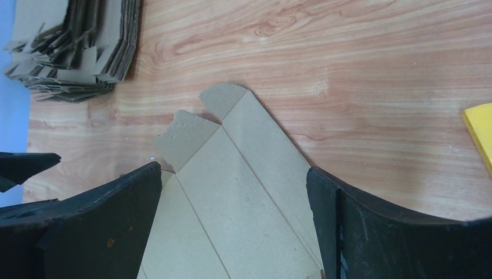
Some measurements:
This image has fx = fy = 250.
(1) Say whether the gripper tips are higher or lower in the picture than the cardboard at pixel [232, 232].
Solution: higher
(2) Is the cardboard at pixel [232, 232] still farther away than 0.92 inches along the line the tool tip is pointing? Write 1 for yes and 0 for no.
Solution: 0
